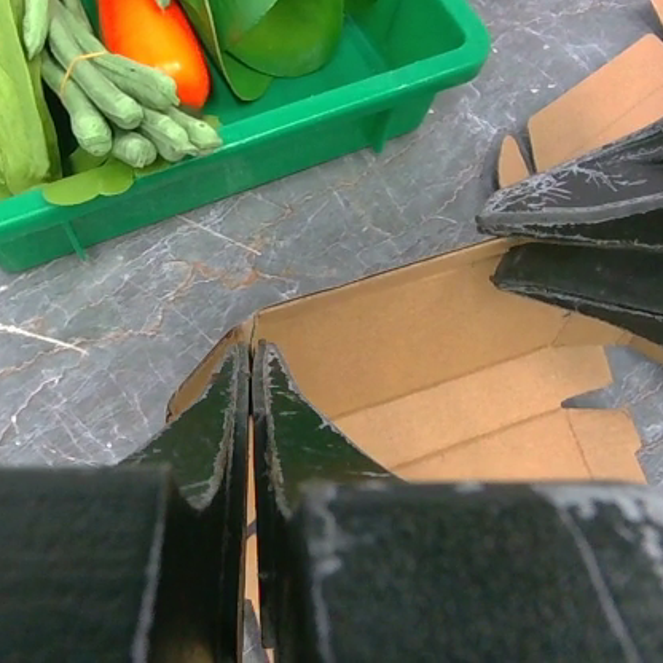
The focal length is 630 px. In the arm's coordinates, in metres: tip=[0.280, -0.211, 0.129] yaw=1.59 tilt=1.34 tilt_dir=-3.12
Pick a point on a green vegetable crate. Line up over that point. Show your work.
Green vegetable crate: at (419, 42)
Spot straight below the gripper: (247, 461)
Offset right in the picture ≈ 0.082 m
Offset up in the picture ≈ 0.188 m
Picture right, in the arm's axes = (cos(yaw), sin(yaw)) = (cos(1.59), sin(1.59)) = (-0.019, 1.000)
Picture up, in the arm's axes = (-sin(yaw), cos(yaw)) = (-1.000, -0.019)
Move = offset right × picture right + offset up × picture up = 0.082 × (-0.019, 1.000) + 0.188 × (-1.000, -0.019) = (-0.190, 0.078) m
Goal = tip + move = (0.280, -0.211) + (-0.190, 0.078) = (0.090, -0.133) m
Length of the move = √((-0.190)² + 0.078²) = 0.205 m
Lined up to begin with (within 0.02 m)? 0.205 ≥ 0.02, so no
